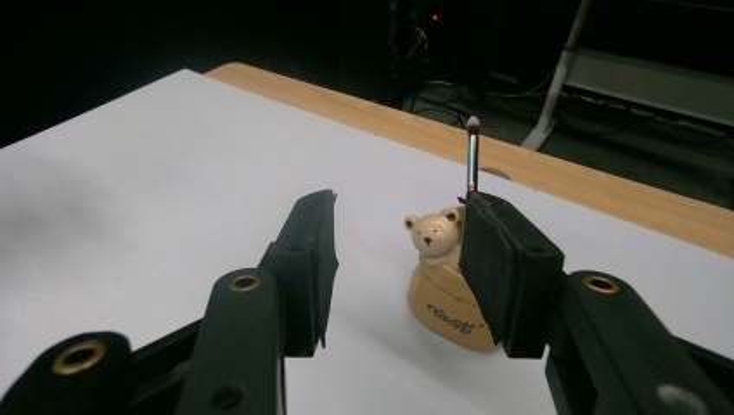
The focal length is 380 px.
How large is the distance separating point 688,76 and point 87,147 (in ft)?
5.592

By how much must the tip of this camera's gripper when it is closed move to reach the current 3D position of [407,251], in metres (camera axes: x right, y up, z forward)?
(0.028, -0.033, 0.226)

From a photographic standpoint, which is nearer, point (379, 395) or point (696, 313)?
point (379, 395)

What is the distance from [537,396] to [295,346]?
229 mm

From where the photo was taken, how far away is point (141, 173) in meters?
0.438

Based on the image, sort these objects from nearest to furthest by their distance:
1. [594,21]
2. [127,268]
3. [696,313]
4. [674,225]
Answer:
1. [696,313]
2. [127,268]
3. [674,225]
4. [594,21]

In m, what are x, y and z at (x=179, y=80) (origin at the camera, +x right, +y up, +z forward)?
(-0.307, 0.209, 0.614)

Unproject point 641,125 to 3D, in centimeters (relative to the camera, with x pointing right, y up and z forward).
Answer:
(128.3, 38.2, 174.0)

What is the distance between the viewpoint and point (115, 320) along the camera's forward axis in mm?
297

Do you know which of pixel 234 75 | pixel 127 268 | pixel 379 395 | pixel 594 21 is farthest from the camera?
pixel 594 21

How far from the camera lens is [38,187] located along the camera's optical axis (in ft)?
1.388

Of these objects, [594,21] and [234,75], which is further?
[594,21]

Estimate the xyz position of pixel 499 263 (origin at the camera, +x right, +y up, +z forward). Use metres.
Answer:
(0.029, -0.012, 0.081)

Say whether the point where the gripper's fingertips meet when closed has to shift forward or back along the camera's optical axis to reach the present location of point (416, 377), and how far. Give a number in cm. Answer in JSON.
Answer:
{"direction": "forward", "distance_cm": 14.4}

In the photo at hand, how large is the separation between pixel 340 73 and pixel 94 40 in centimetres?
99.6

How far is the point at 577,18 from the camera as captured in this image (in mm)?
1339

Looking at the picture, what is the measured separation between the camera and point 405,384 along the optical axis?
0.254 m

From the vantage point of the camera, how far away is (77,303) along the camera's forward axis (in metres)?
0.311

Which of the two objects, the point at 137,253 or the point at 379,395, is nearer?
the point at 379,395

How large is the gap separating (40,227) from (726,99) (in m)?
1.809

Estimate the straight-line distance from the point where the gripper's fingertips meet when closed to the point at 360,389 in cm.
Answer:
18.3

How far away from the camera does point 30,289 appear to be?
322mm

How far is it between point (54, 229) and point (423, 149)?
415mm

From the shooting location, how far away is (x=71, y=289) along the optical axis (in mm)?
321

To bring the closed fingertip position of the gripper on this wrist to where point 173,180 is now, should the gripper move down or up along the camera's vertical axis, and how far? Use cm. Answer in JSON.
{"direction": "up", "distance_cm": 3.7}

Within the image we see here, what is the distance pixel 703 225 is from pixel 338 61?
146.3cm

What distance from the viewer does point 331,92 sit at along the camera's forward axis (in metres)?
0.612
